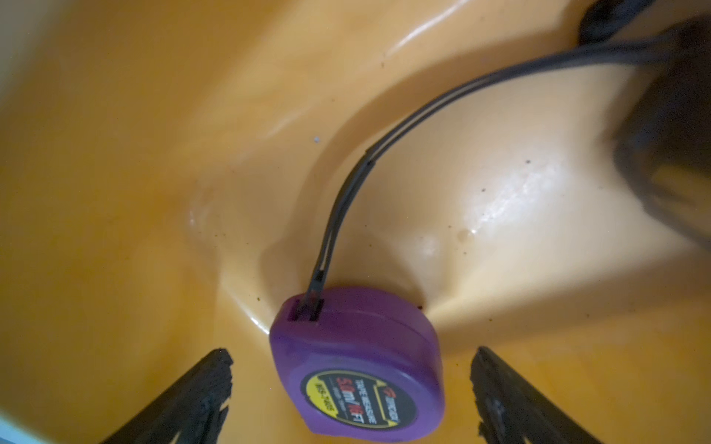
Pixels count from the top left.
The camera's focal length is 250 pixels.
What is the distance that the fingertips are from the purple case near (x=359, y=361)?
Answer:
0.9 centimeters
